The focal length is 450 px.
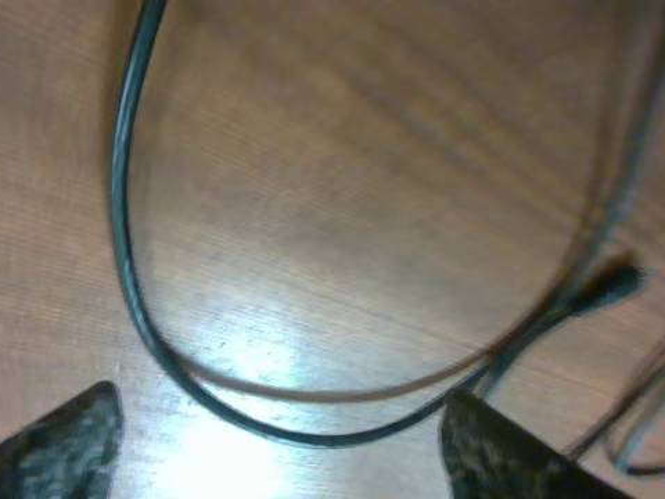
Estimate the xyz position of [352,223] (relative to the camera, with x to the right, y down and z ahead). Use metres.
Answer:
(0.007, -0.010, 0.172)

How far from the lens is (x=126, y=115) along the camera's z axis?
0.123m

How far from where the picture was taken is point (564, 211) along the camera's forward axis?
0.701 ft

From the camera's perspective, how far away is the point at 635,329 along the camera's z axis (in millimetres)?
277

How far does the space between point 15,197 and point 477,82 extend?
6.22 inches

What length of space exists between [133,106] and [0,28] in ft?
0.118

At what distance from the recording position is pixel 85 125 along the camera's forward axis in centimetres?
12.2

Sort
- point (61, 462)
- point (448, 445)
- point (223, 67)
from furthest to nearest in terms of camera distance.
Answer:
point (223, 67) → point (448, 445) → point (61, 462)

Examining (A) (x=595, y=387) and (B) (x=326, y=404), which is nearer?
(B) (x=326, y=404)

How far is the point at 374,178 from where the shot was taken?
16.7cm

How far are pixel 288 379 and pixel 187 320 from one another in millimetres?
54

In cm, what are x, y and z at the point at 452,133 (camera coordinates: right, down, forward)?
(4.4, -4.3, 17.3)

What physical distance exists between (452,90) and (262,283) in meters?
0.098

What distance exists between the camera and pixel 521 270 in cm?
21.9

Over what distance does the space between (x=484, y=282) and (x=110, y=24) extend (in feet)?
0.582

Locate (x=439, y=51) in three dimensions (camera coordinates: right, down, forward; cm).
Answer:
(3.6, -6.8, 15.8)

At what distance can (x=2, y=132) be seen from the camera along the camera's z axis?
115 mm

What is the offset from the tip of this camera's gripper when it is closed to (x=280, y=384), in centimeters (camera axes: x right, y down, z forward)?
(-1.2, 2.4, 9.5)

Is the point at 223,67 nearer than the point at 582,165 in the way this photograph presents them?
Yes

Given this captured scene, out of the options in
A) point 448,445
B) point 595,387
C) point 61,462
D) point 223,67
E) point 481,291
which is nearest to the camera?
point 61,462

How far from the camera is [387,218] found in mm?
177

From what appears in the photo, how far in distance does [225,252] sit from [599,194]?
174 mm

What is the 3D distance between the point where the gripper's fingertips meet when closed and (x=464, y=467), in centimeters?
3.7

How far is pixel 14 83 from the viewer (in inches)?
4.40

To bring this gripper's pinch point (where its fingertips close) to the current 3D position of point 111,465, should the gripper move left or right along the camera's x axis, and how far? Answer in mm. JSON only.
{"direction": "left", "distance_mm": 35}

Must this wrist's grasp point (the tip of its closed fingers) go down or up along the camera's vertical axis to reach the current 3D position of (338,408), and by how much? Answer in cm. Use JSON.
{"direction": "down", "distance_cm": 4.0}

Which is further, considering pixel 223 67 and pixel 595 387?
pixel 595 387
